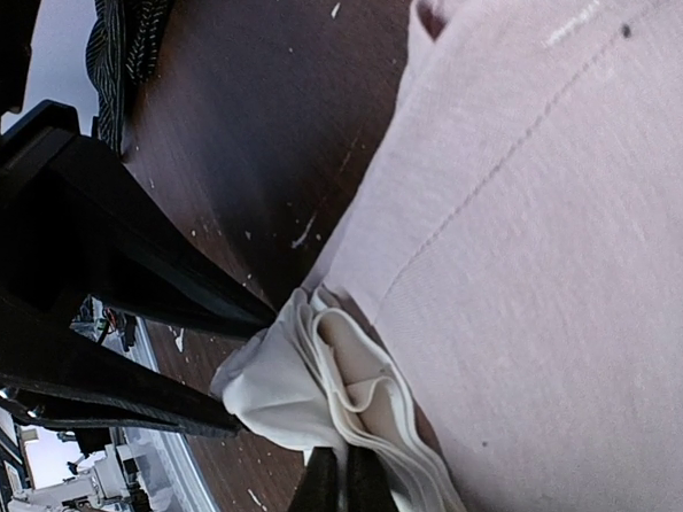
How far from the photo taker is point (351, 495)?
0.071 meters

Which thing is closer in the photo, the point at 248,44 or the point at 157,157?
the point at 248,44

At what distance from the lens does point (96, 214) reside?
9.5 cm

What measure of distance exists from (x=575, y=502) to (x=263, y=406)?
78 mm

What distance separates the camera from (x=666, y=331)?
44 mm

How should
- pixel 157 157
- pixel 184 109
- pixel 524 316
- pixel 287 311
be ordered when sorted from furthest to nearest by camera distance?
1. pixel 157 157
2. pixel 184 109
3. pixel 287 311
4. pixel 524 316

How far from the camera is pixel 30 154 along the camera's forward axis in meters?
0.088

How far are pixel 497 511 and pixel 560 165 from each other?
72 mm

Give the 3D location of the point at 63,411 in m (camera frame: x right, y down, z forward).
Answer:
(-0.085, 0.048, 0.092)

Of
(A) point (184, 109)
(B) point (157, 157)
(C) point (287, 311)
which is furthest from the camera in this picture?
(B) point (157, 157)

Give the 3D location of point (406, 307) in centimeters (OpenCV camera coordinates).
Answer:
(1.4, 1.1, 8.2)

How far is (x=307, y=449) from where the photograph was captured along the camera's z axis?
0.092 metres

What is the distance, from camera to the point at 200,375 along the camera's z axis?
0.204 metres

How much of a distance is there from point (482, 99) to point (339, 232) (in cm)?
4.8

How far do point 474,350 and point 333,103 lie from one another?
0.067m

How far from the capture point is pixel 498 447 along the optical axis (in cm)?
6.8

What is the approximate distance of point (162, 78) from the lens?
21.0 cm

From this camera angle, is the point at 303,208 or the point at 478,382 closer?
the point at 478,382

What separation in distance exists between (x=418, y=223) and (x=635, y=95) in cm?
4.8

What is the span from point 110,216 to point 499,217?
0.318ft

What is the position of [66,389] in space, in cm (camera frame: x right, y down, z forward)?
(-6.5, 3.2, 7.2)

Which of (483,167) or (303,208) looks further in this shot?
(303,208)

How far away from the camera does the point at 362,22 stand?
8.2 cm
